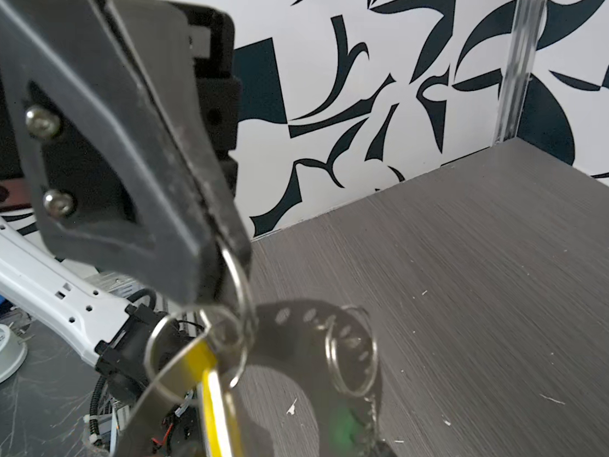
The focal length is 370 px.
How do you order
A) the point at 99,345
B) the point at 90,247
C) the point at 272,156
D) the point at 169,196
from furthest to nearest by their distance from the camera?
1. the point at 272,156
2. the point at 99,345
3. the point at 90,247
4. the point at 169,196

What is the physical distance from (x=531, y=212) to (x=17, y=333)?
0.891 m

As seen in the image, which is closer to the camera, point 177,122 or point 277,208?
point 177,122

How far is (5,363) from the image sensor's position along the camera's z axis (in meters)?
0.531

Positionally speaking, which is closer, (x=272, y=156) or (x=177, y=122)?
(x=177, y=122)

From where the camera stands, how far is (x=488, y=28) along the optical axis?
2.360 feet

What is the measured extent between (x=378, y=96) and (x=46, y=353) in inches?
27.95

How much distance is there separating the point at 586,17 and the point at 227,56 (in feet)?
2.426

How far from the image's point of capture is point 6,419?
19.16 inches

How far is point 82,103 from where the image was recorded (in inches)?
2.90

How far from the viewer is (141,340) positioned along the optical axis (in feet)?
1.240

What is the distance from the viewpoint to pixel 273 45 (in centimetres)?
60.0

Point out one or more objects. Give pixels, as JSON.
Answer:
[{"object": "keyring", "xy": [331, 360]}]

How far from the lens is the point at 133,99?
7.5cm

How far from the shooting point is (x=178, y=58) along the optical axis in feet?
0.299

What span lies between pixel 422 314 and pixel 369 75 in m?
0.411

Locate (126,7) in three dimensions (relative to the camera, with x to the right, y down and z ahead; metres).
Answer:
(-0.045, -0.052, 0.094)

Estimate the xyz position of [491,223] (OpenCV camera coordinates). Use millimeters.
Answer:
(307, -5, 625)
